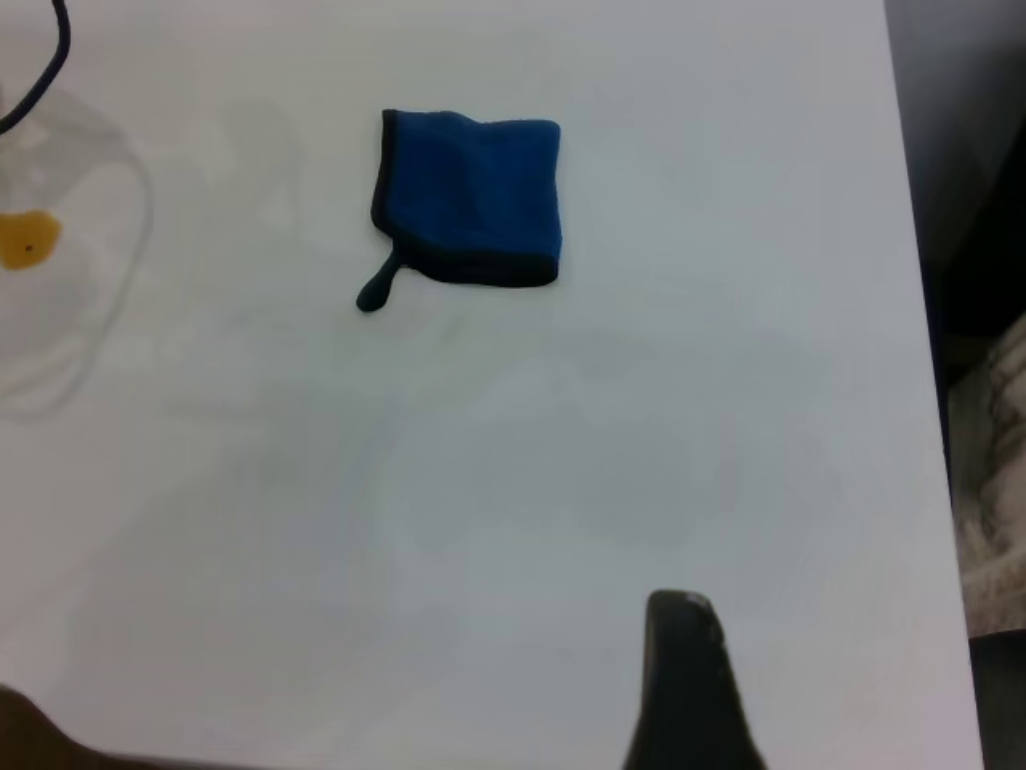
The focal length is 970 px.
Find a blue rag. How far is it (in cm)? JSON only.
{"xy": [465, 207], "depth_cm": 57.6}
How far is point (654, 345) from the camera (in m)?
0.546
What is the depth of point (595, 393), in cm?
53.2
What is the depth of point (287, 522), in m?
0.498
